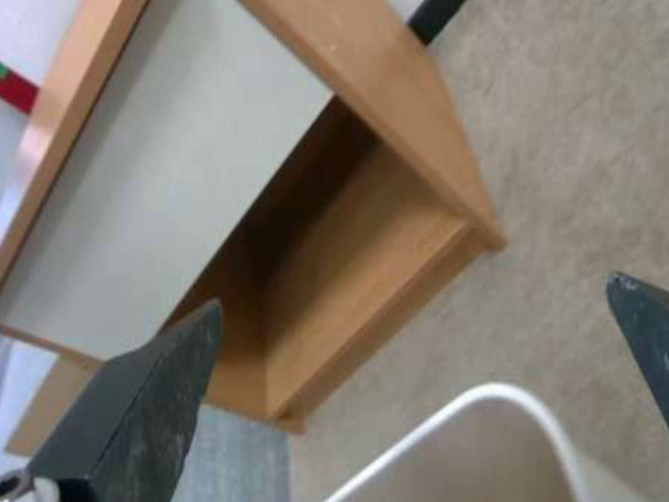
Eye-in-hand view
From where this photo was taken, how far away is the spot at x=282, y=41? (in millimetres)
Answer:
391
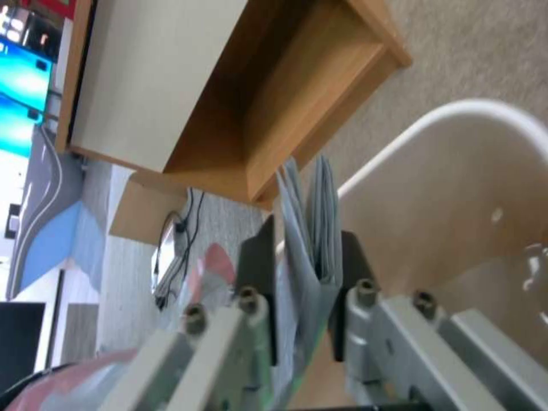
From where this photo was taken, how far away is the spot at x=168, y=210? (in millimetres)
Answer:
1154
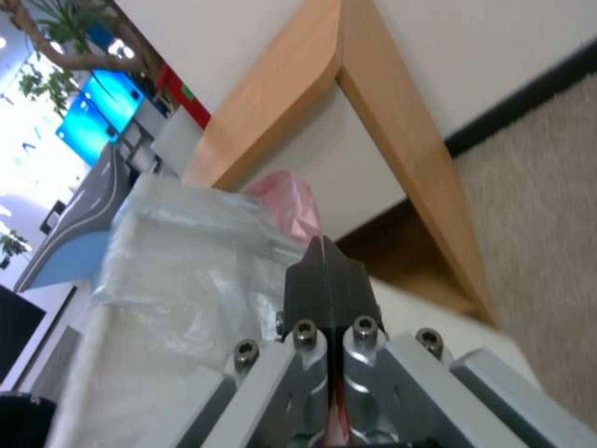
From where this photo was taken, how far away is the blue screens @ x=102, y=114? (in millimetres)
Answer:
5095
